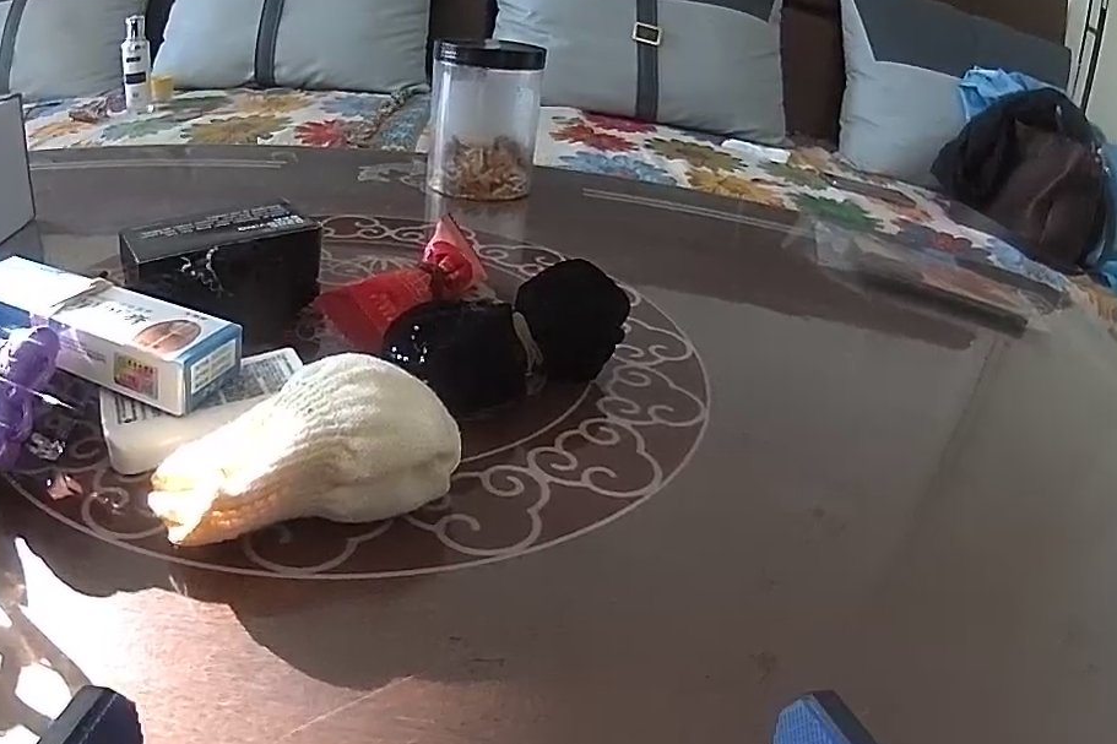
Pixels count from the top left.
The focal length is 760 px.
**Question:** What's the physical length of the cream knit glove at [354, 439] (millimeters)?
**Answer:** It's 99 millimeters long.

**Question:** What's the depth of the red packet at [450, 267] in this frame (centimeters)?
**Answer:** Looks like 38.0 centimeters.

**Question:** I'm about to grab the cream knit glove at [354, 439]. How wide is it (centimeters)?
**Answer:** Probably around 4.6 centimeters.

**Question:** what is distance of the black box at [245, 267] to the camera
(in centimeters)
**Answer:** 33.4 centimeters or so.

